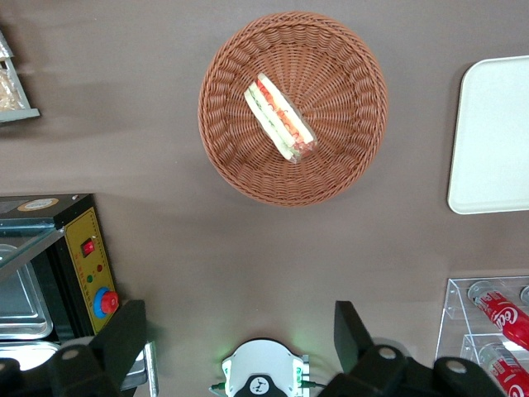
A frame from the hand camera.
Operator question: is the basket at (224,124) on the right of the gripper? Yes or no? no
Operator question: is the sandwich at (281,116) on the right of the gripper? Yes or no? yes
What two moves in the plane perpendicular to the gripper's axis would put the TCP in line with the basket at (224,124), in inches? left 2.2 inches and up 4.7 inches
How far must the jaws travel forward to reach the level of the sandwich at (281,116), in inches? 12.6 inches
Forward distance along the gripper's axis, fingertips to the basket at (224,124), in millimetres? 402 millimetres
